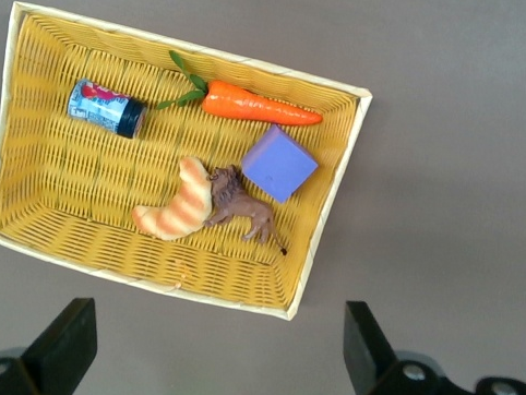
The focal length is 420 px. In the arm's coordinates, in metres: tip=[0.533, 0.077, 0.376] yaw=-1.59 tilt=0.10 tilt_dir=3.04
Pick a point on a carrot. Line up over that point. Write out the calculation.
Carrot: pixel (226, 100)
Where the gripper would land: (243, 141)
Offset right in the picture ≈ -0.018 m
Offset up in the picture ≈ 0.054 m
Picture right, in the arm's axes = (cos(yaw), sin(yaw)) = (cos(-1.59), sin(-1.59)) = (-0.019, -1.000)
Picture up, in the arm's axes = (-sin(yaw), cos(yaw)) = (1.000, -0.019)
Move = offset right × picture right + offset up × picture up = -0.018 × (-0.019, -1.000) + 0.054 × (1.000, -0.019) = (0.054, 0.017) m
New position = tip + move = (0.533, 0.077) + (0.054, 0.017) = (0.587, 0.094) m
Distance to move = √(0.054² + 0.017²) = 0.057 m
Already lined up (within 0.02 m)? 0.057 ≥ 0.02, so no
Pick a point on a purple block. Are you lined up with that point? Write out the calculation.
Purple block: pixel (277, 163)
Where the gripper would land: (243, 141)
Offset right in the picture ≈ 0.039 m
Offset up in the picture ≈ -0.014 m
Picture right, in the arm's axes = (cos(yaw), sin(yaw)) = (cos(-1.59), sin(-1.59)) = (-0.019, -1.000)
Picture up, in the arm's axes = (-sin(yaw), cos(yaw)) = (1.000, -0.019)
Move = offset right × picture right + offset up × picture up = 0.039 × (-0.019, -1.000) + (-0.014) × (1.000, -0.019) = (-0.015, -0.039) m
New position = tip + move = (0.533, 0.077) + (-0.015, -0.039) = (0.518, 0.038) m
Distance to move = √((-0.015)² + (-0.039)²) = 0.042 m
Lined up (within 0.02 m)? 0.042 ≥ 0.02, so no
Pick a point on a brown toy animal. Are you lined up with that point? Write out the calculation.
Brown toy animal: pixel (231, 199)
Where the gripper would land: (243, 141)
Offset right in the picture ≈ -0.014 m
Offset up in the picture ≈ -0.066 m
Picture right, in the arm's axes = (cos(yaw), sin(yaw)) = (cos(-1.59), sin(-1.59)) = (-0.019, -1.000)
Picture up, in the arm's axes = (-sin(yaw), cos(yaw)) = (1.000, -0.019)
Move = offset right × picture right + offset up × picture up = -0.014 × (-0.019, -1.000) + (-0.066) × (1.000, -0.019) = (-0.066, 0.015) m
New position = tip + move = (0.533, 0.077) + (-0.066, 0.015) = (0.467, 0.092) m
Distance to move = √((-0.066)² + 0.015²) = 0.068 m
Lined up (within 0.02 m)? 0.068 ≥ 0.02, so no
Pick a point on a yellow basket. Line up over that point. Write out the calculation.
Yellow basket: pixel (69, 179)
Where the gripper would land: (243, 141)
Offset right in the picture ≈ -0.225 m
Offset up in the picture ≈ -0.049 m
Picture right, in the arm's axes = (cos(yaw), sin(yaw)) = (cos(-1.59), sin(-1.59)) = (-0.019, -1.000)
Picture up, in the arm's axes = (-sin(yaw), cos(yaw)) = (1.000, -0.019)
Move = offset right × picture right + offset up × picture up = -0.225 × (-0.019, -1.000) + (-0.049) × (1.000, -0.019) = (-0.045, 0.226) m
New position = tip + move = (0.533, 0.077) + (-0.045, 0.226) = (0.488, 0.303) m
Distance to move = √((-0.045)² + 0.226²) = 0.230 m
Already lined up (within 0.02 m)? 0.230 ≥ 0.02, so no
